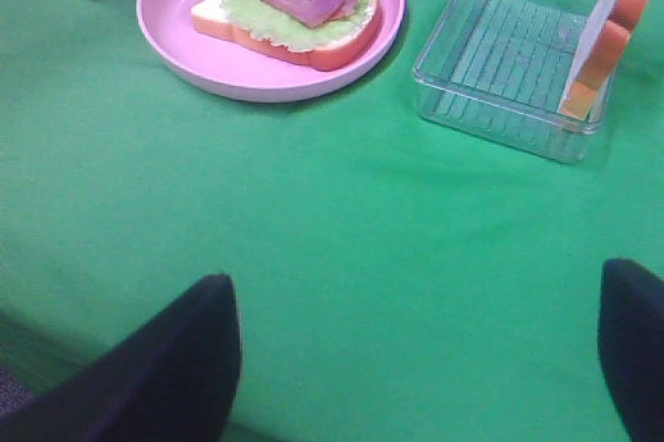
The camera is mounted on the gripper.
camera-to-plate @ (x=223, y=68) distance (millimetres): 489
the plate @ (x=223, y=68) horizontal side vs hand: left
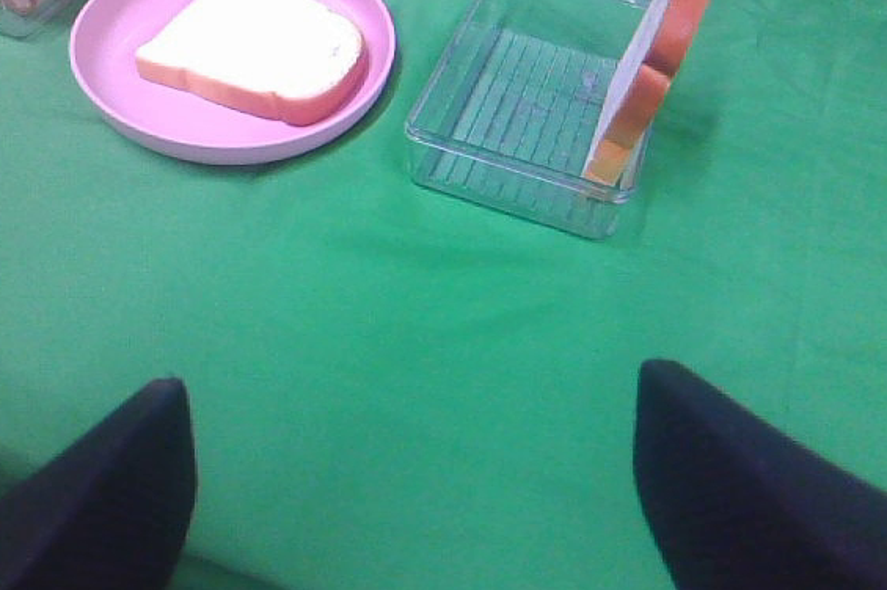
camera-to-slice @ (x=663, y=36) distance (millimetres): 397
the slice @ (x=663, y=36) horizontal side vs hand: right
